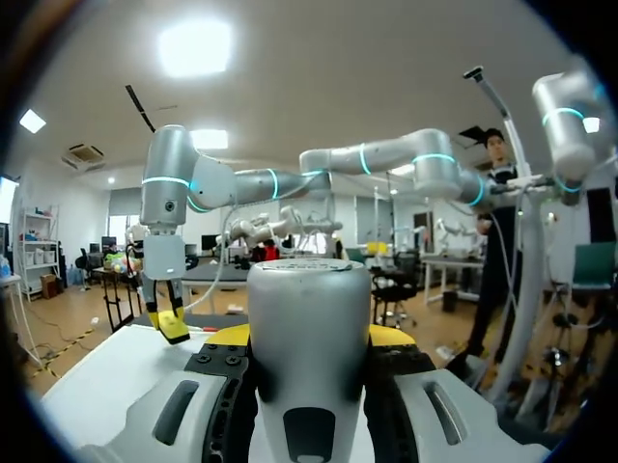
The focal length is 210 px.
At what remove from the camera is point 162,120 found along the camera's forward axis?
181.6 cm

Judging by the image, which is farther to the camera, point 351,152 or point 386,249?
point 386,249

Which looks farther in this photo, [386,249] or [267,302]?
[386,249]

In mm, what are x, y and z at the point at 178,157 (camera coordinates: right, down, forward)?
(-239, -143, 282)

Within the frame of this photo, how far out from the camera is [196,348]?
0.355 m

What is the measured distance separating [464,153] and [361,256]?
2983 millimetres

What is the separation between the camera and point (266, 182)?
0.525 m

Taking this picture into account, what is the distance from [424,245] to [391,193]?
5.297ft

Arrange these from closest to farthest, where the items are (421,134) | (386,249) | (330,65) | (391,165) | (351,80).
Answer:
1. (421,134)
2. (391,165)
3. (330,65)
4. (351,80)
5. (386,249)

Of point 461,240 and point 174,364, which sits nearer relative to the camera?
point 174,364

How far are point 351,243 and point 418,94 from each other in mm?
4120

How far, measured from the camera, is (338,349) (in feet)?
0.221

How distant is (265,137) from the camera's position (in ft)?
9.344

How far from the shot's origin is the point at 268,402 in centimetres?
6.9

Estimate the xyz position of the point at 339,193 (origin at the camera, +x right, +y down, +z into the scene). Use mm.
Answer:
(668, -1184, 5242)

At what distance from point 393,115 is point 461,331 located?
110.20 inches

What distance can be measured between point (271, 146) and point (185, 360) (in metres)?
3.420

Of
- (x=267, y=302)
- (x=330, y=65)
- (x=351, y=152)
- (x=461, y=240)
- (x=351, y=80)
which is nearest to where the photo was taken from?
(x=267, y=302)

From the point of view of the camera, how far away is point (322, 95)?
1.915 m

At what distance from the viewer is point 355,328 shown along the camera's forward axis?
0.072 metres

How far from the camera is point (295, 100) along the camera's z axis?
6.556 ft

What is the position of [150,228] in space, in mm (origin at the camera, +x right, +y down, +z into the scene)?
(-290, -19, 278)

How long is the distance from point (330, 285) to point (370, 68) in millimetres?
2199
